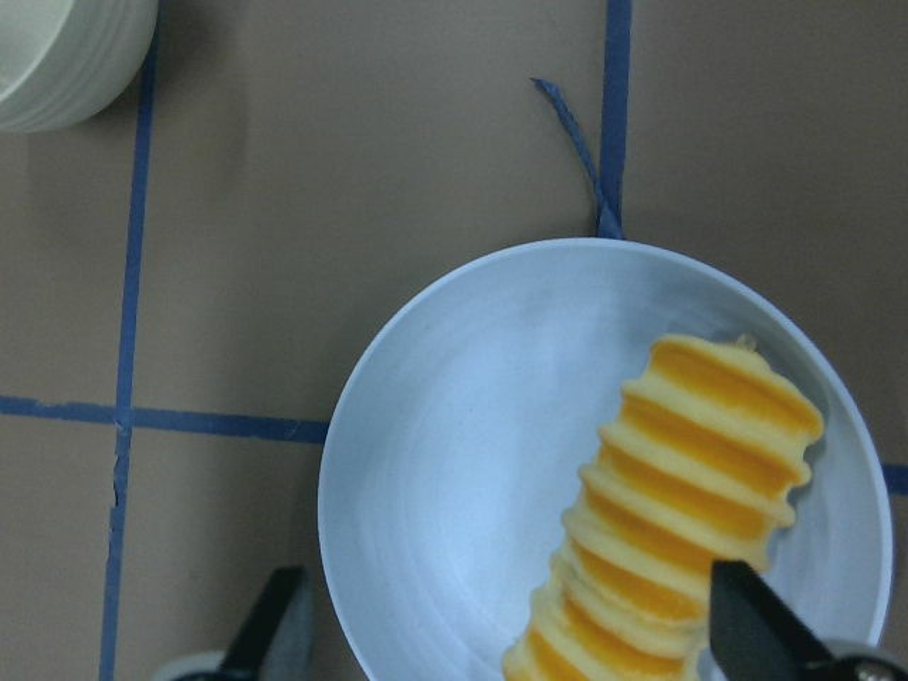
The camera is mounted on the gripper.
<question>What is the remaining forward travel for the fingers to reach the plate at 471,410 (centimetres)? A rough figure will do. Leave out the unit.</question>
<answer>12</answer>
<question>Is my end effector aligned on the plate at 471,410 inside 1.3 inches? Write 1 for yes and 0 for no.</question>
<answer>1</answer>
